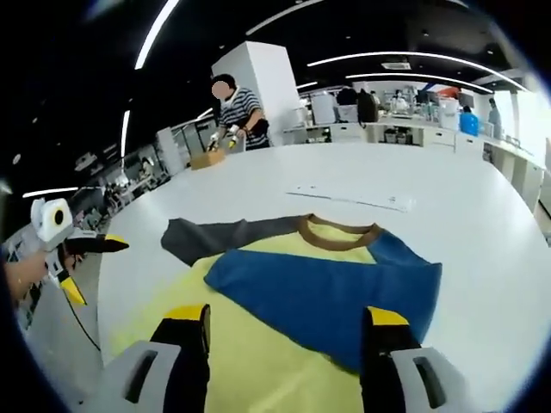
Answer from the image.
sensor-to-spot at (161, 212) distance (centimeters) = 62.7
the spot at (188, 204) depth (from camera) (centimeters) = 60.0
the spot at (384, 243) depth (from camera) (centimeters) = 23.0
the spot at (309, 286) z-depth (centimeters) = 20.3
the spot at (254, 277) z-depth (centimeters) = 23.2
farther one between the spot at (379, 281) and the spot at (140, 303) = spot at (140, 303)
